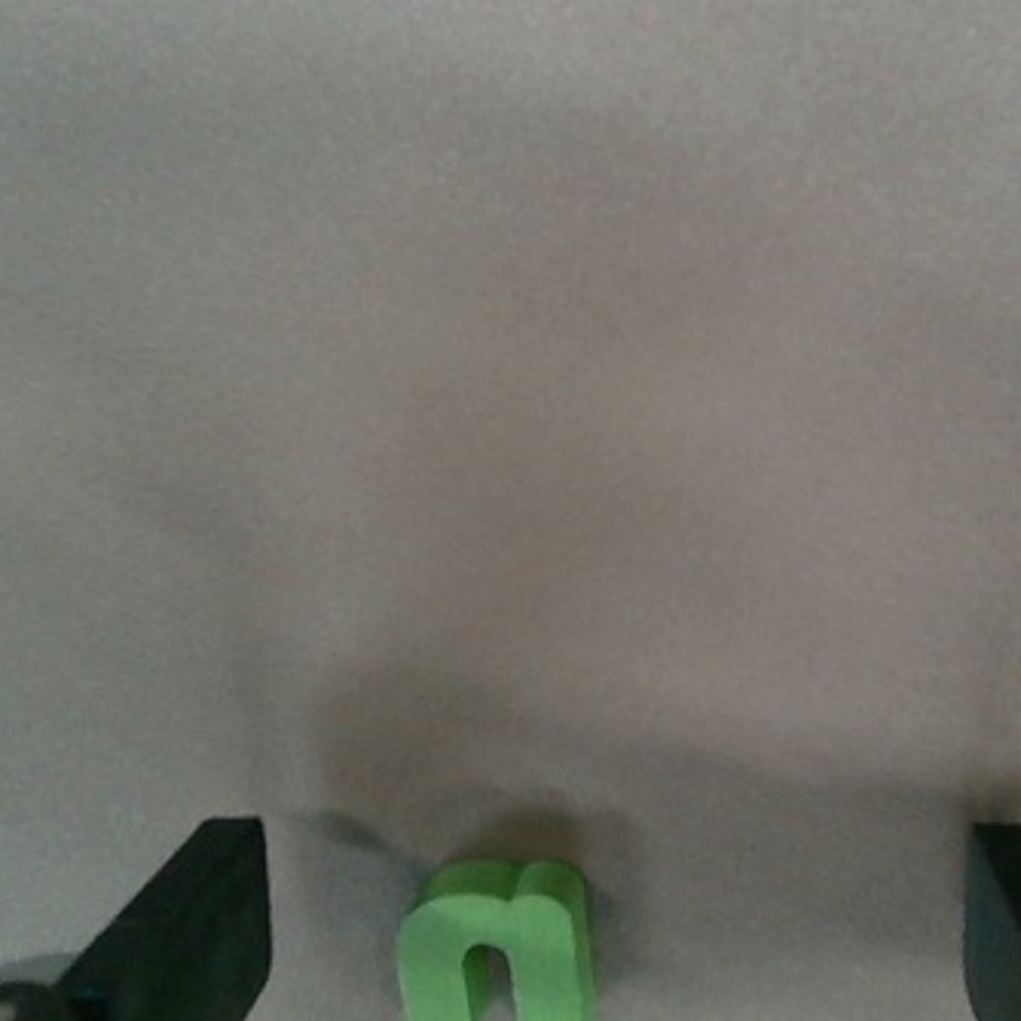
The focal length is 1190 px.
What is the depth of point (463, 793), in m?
0.150
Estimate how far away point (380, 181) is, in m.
0.134
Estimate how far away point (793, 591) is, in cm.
14.0
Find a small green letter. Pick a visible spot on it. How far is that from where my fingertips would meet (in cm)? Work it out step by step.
Where the fingertips would meet: at (617, 892), depth ≈ 16.4 cm
Small green letter: at (481, 906), depth ≈ 14.5 cm
Forward = object depth − fingertip depth = 14.5 − 16.4 = -1.9 cm
Right of the fingertips ≈ -1.6 cm
Down from the fingertips ≈ -0.5 cm
Straight-line distance = √(forward² + right² + down²) = √((-1.9)² + (-1.6)² + (-0.5)²) = 2.5 cm
